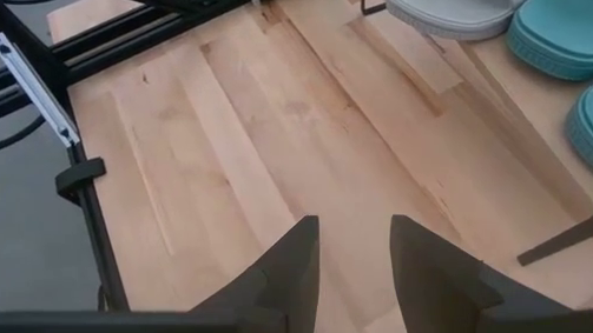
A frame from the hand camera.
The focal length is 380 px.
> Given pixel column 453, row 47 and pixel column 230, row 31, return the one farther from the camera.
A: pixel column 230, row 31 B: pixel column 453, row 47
A
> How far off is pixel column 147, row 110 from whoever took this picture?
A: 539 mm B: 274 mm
A
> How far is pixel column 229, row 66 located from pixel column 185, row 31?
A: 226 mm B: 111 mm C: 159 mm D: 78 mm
B
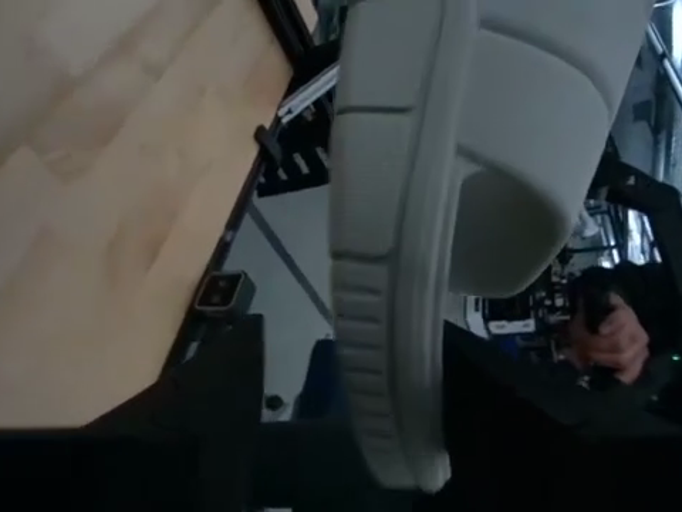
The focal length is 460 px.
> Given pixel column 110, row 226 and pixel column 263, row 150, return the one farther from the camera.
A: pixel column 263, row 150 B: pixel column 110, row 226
A
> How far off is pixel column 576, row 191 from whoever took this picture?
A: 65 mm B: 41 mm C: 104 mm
C
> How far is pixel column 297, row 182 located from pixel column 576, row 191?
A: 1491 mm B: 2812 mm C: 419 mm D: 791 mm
D
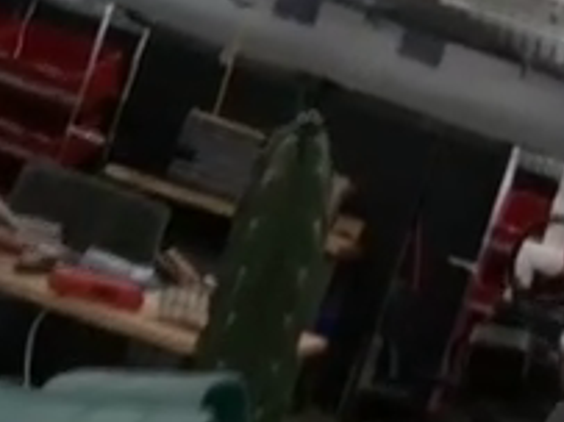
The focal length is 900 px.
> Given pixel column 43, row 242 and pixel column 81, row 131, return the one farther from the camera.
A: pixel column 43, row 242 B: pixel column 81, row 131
B
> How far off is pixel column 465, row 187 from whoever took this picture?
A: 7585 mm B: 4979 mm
B
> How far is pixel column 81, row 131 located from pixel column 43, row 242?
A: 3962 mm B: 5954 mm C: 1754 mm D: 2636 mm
D
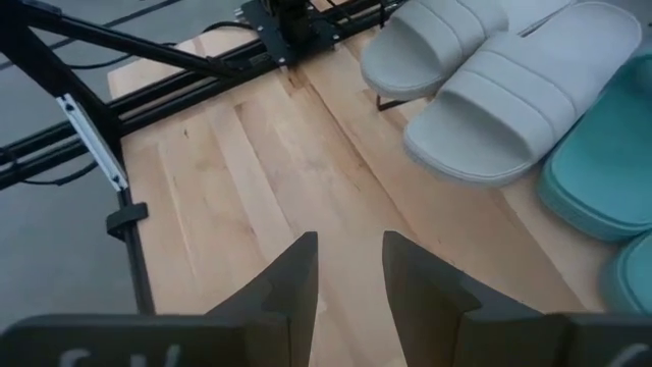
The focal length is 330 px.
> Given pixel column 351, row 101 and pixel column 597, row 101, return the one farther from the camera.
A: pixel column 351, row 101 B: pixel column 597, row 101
A
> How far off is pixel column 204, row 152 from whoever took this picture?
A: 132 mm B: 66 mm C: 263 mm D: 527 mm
D
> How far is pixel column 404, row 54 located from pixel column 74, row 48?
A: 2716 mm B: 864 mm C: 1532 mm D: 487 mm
D
